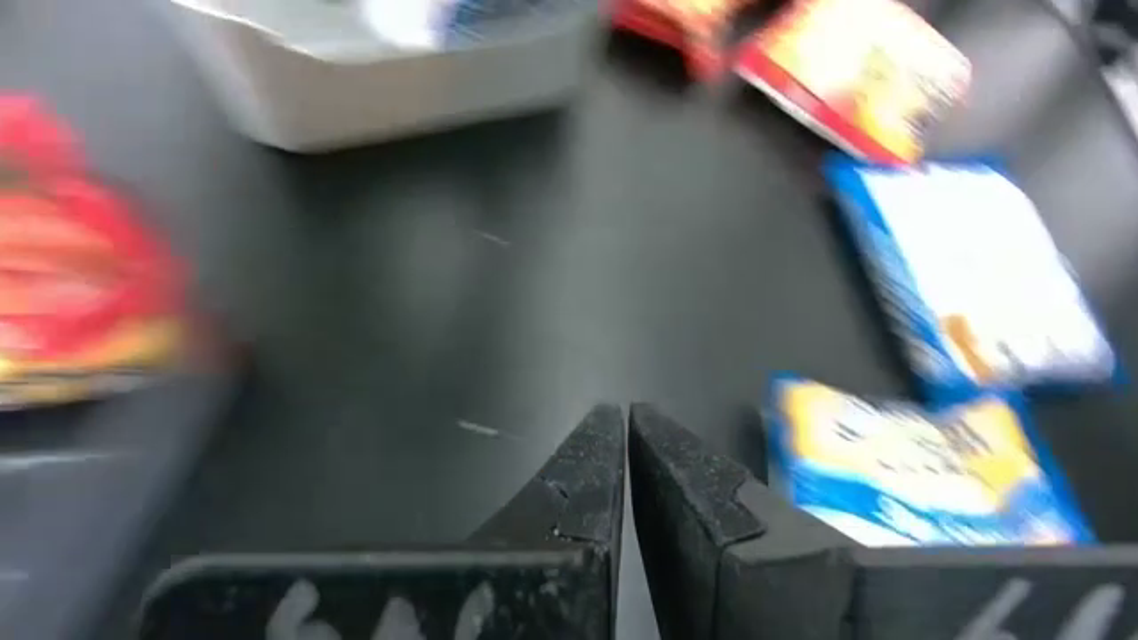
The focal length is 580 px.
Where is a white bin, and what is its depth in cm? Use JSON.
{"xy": [322, 89], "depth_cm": 24.7}
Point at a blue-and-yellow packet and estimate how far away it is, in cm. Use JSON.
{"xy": [914, 477], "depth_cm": 22.4}
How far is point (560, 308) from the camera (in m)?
0.269
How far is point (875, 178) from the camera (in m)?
0.314
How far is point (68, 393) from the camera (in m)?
0.192
